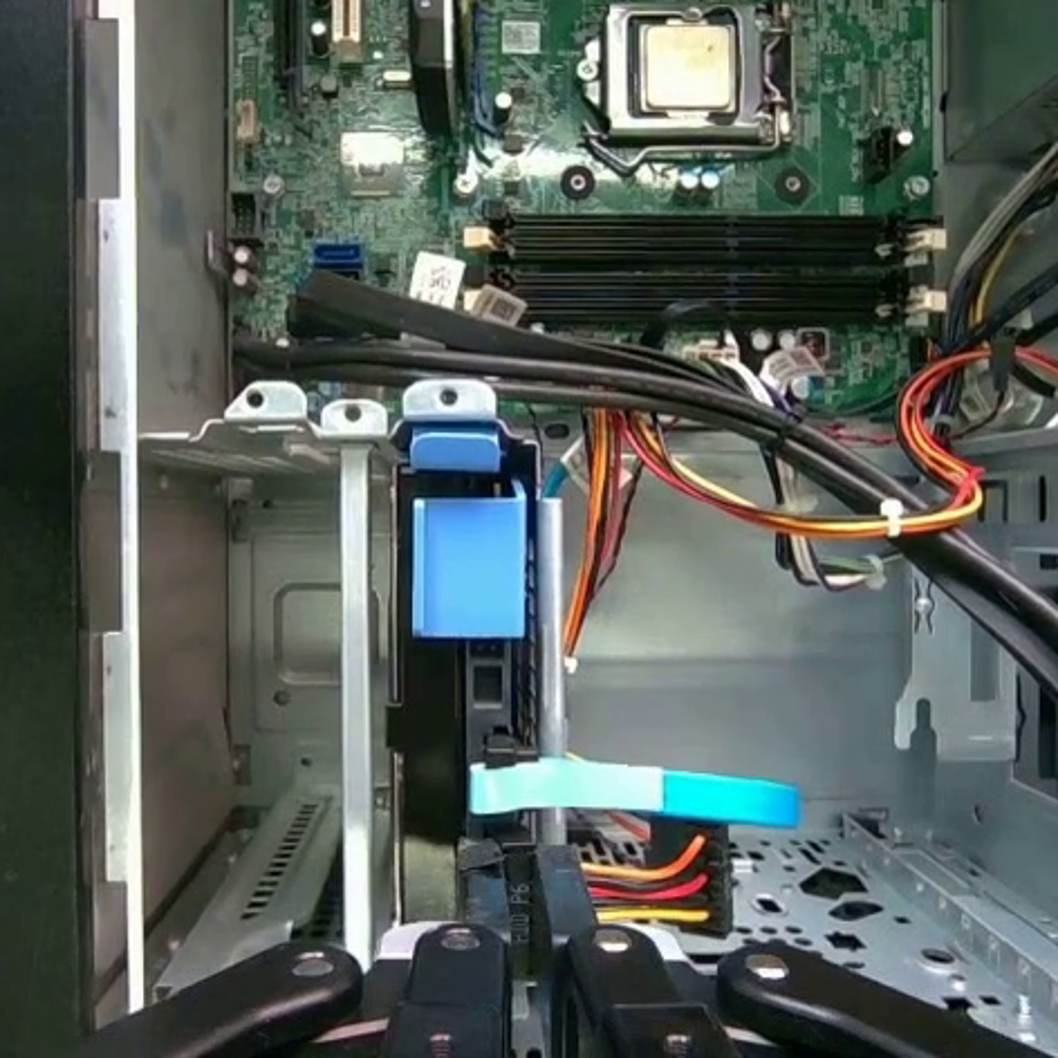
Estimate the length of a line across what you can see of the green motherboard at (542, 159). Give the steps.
True size ≈ 24.6 cm
Edges: (231, 159), (933, 159)
Size in pixels = 933 − 231 = 702 px
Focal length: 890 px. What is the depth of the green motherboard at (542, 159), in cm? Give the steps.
Depth = focal length × true size ÷ size in pixels = 890 × 24.6 ÷ 702 = 31.2 cm
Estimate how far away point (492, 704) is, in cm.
17.2
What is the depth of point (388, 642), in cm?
17.7
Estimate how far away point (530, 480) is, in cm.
17.9
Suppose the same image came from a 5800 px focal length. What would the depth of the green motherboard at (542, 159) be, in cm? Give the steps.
Depth = focal length × true size ÷ size in pixels = 5800 × 24.6 ÷ 702 = 203.2 cm
